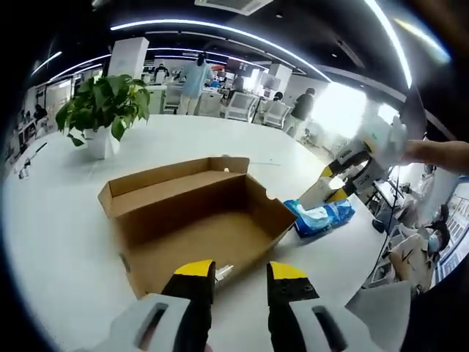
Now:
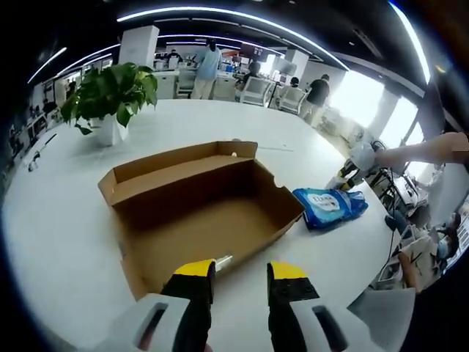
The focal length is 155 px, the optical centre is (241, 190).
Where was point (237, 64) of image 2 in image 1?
[221, 79]
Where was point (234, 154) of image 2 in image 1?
[227, 169]
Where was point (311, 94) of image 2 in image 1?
[295, 109]
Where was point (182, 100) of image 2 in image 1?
[170, 116]
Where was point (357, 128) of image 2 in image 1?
[340, 139]
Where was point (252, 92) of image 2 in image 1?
[237, 107]
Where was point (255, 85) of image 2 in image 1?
[240, 100]
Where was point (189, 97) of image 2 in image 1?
[175, 112]
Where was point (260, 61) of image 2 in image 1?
[244, 77]
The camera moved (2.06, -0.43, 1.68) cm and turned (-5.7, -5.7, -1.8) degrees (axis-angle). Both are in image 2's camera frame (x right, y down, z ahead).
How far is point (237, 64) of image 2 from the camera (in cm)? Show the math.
In image 1: (221, 79)
Lens distortion: too large to triangulate
Depth by eye ≈ 377.1 cm
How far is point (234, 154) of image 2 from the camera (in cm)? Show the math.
In image 1: (227, 169)
Lens distortion: small
With the camera's turn undone = (227, 169) rotated by (5.7, 5.7, 1.8) degrees = (243, 153)
Parallax in x = 243 - 234 = 9 px, too small to triangulate
Depth by eye ≈ 37.1 cm
